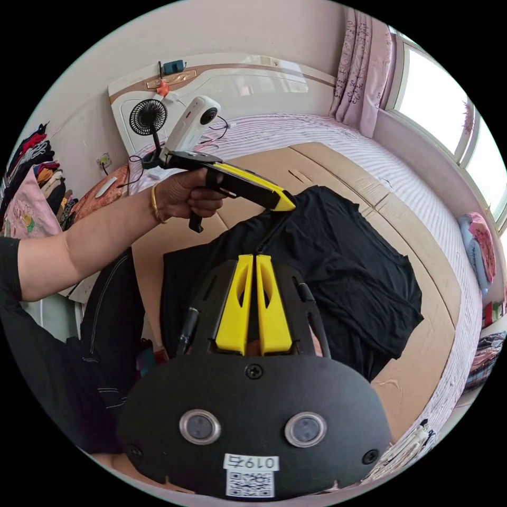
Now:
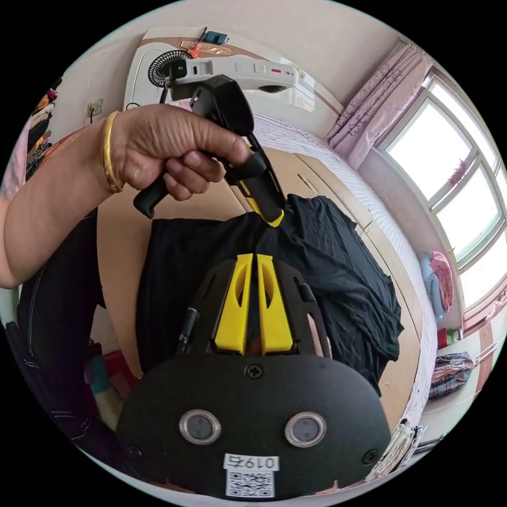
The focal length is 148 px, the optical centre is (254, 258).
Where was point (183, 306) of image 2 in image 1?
[183, 305]
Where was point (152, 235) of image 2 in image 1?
[165, 264]
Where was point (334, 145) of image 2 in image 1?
[341, 118]
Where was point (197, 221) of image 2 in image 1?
[189, 249]
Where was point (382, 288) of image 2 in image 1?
[393, 272]
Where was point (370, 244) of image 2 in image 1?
[382, 223]
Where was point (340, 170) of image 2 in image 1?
[350, 145]
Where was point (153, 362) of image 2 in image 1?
[168, 338]
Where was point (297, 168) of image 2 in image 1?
[291, 162]
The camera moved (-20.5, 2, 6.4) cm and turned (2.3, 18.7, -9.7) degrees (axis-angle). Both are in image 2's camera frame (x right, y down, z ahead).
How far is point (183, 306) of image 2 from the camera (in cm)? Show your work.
Match in image 1: (183, 305)
Lens distortion: too large to triangulate
Depth by eye: about 21.6 cm
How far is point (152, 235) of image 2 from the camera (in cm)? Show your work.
Match in image 1: (165, 264)
Lens distortion: too large to triangulate
Depth by eye: about 24.1 cm
